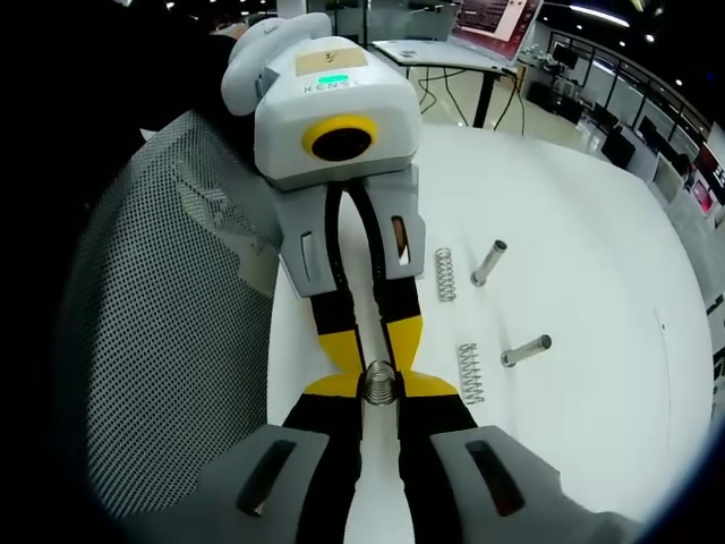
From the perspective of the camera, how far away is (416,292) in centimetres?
13.0

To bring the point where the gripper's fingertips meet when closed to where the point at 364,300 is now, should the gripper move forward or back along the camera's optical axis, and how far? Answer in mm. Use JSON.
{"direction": "forward", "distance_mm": 89}

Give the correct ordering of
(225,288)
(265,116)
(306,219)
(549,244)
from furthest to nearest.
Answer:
(549,244)
(225,288)
(306,219)
(265,116)

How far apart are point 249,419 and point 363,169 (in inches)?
8.92

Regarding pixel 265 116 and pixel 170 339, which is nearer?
pixel 265 116

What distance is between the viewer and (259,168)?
0.299ft

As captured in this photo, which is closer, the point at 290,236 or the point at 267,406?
the point at 290,236

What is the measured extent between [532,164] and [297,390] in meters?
0.50

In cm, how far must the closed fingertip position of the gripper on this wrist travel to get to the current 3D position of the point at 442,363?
8.1

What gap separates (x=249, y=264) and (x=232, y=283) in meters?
0.03

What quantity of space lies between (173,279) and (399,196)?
0.18 m

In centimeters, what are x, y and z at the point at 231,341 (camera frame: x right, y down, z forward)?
(-12.5, 6.6, 18.3)

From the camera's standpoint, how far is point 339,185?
126 mm

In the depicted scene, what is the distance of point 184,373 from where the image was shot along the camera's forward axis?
0.423 feet

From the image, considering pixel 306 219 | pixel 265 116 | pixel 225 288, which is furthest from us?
pixel 225 288

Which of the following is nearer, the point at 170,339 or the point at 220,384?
the point at 170,339

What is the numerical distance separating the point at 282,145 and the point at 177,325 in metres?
0.16

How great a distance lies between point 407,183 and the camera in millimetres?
123

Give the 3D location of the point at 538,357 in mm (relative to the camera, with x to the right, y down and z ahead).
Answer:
(159, 85, 176)

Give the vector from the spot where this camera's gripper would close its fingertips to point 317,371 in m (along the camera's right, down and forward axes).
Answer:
(-0.048, 0.023, 0.055)

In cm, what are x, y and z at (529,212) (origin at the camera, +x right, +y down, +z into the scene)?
(22.0, -7.7, 27.6)

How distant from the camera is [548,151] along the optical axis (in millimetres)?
390

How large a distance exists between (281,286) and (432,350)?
15.2cm

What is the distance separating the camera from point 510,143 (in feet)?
1.27

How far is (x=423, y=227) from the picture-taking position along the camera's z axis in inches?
5.06

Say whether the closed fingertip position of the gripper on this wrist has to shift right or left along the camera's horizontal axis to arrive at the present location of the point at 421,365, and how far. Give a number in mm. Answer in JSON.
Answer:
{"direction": "right", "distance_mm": 37}

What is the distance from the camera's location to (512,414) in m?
0.15
